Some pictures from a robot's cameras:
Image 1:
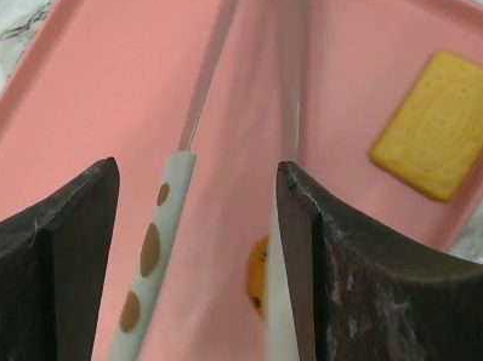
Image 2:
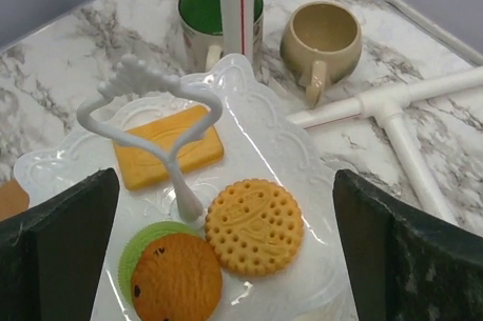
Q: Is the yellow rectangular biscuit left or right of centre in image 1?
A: right
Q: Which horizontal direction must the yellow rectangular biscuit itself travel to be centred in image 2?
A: right
